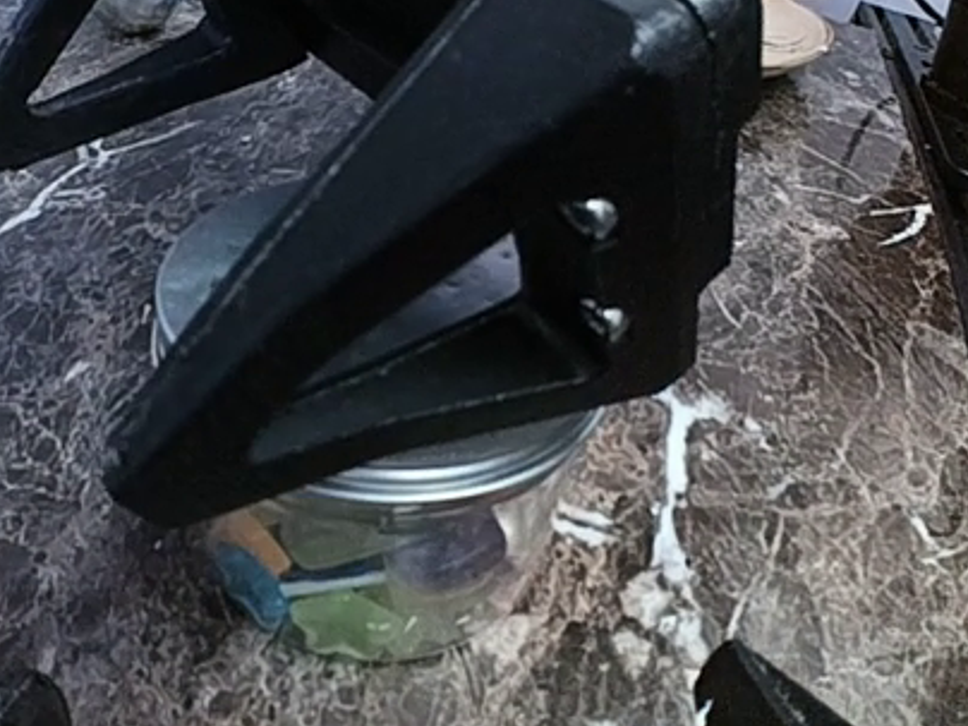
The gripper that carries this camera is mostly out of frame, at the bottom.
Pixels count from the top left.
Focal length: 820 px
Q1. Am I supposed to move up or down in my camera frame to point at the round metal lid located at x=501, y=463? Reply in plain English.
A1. Up.

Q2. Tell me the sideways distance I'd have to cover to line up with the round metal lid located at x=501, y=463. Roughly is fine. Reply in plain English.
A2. Roughly 17 millimetres right.

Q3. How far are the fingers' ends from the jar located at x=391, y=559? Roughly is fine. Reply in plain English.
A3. 38 millimetres from the fingertips.

